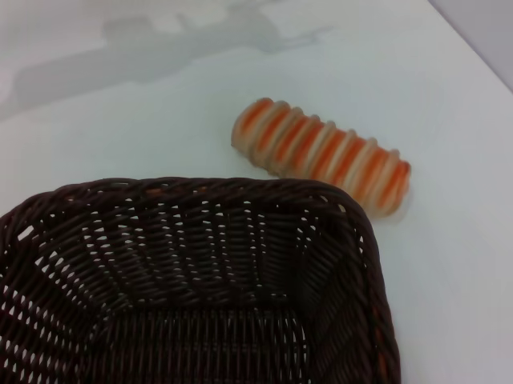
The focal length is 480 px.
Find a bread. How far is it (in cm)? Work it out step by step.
Pixel: (325, 155)
Opposite edges: (236, 120), (407, 192)
Size in the image = sqrt((407 - 236)^2 + (192 - 120)^2) = 186 px
Actual size ≈ 13.9 cm
Distance from the camera = focal length * actual size / size in the image = 480 * 13.9 / 186 = 35.9 cm
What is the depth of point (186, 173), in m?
0.39
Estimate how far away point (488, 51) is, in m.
0.48
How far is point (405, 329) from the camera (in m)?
0.32
